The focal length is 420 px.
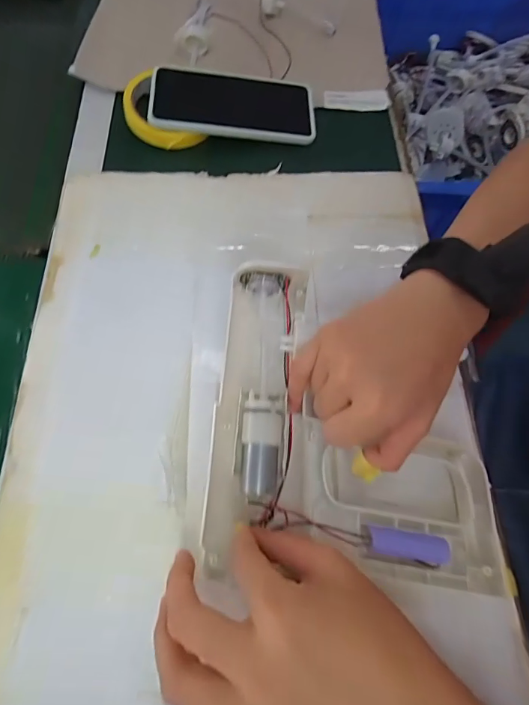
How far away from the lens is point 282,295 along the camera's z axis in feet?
1.093

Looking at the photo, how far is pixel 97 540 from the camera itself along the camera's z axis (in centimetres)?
30.4

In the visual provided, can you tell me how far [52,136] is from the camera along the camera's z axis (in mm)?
590

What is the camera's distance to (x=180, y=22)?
1.601 feet

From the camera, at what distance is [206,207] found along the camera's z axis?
374mm

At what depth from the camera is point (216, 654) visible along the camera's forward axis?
0.217 meters

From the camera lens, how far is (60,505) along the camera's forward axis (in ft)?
1.009

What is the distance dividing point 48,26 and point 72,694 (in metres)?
0.719

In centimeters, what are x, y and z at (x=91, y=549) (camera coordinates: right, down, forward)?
(-11.4, 12.3, 30.2)

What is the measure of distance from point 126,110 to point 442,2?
1.797 feet

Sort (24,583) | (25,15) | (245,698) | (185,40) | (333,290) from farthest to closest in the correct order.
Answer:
(25,15) > (185,40) > (333,290) > (24,583) > (245,698)

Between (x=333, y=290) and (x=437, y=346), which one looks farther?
(x=333, y=290)

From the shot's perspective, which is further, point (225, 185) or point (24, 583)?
point (225, 185)

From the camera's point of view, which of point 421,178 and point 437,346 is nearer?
point 437,346

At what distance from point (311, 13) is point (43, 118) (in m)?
0.420

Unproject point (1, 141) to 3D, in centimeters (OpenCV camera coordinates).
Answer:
(-40.3, -32.7, 58.5)

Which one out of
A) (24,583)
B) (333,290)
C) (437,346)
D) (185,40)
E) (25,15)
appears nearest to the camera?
(437,346)

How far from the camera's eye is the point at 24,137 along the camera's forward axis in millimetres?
588

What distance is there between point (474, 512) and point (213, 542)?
16.8cm

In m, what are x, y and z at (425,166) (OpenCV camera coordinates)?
(0.225, -0.265, 0.550)

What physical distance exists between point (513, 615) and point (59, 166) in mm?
741

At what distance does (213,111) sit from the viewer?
41.1cm

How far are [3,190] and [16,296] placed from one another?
0.174 meters
